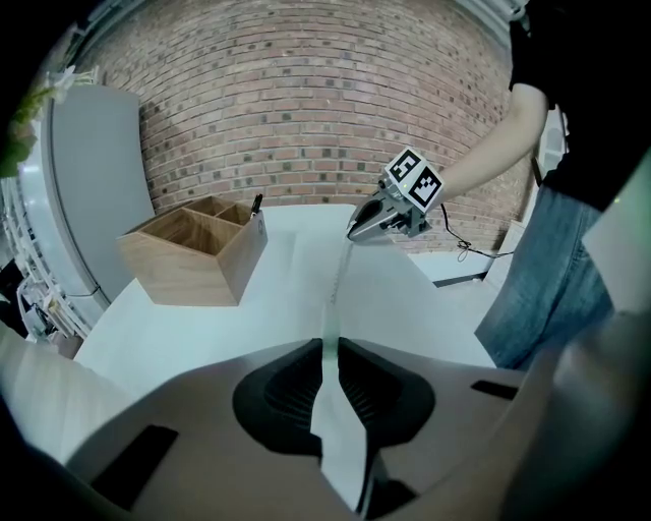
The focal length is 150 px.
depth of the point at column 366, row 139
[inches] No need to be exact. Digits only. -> 25
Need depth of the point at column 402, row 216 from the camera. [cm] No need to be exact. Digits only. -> 26
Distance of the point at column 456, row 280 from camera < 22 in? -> No
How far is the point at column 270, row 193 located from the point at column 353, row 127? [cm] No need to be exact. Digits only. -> 53
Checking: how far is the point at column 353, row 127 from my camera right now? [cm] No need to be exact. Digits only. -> 60
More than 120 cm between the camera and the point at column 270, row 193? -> No
